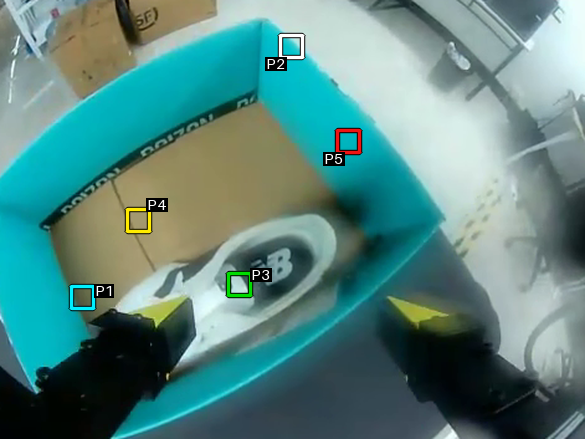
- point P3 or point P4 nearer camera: point P3
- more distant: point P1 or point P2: point P1
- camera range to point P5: 25.6 centimeters
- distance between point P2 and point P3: 24.1 centimeters
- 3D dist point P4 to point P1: 14.4 centimeters
